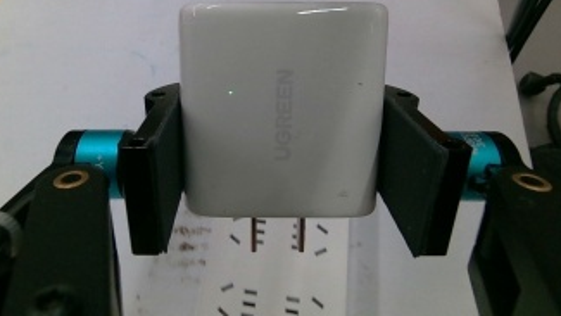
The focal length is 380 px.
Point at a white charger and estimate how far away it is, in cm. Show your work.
Location: (282, 61)
Edges: (183, 110), (382, 110)
Apparent size = 382 - 183 = 199 px
Real size ~ 4.0 cm
Distance from the camera = focal length * real size / apparent size = 380 * 4.0 / 199 = 7.6 cm
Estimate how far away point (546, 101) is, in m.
1.067
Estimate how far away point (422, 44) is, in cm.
32.4
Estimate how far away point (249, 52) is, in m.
0.075
